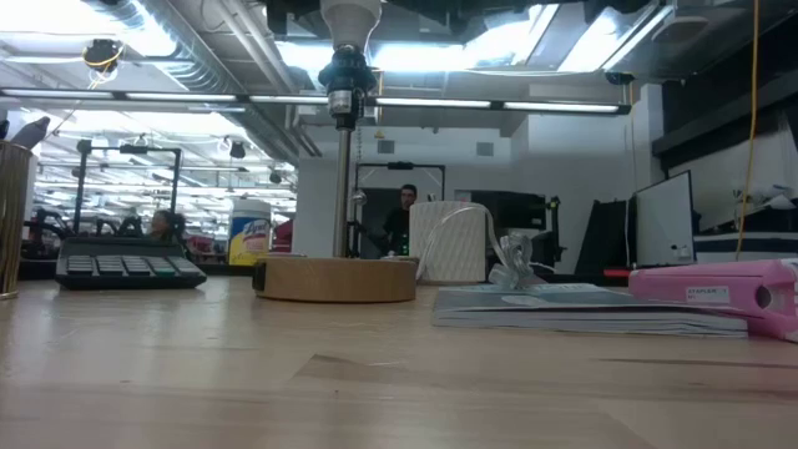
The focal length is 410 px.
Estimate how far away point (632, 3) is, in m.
0.397
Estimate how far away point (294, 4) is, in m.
0.405
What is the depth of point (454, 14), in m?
0.478
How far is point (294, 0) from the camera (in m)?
0.405
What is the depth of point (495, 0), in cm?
38.5
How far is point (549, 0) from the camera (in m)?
0.387
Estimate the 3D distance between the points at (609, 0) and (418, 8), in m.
0.179
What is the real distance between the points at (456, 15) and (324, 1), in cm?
16.0
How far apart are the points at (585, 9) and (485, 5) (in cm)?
9.8
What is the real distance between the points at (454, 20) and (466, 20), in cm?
3.6
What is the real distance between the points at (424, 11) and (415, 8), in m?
0.010
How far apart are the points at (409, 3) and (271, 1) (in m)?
0.145
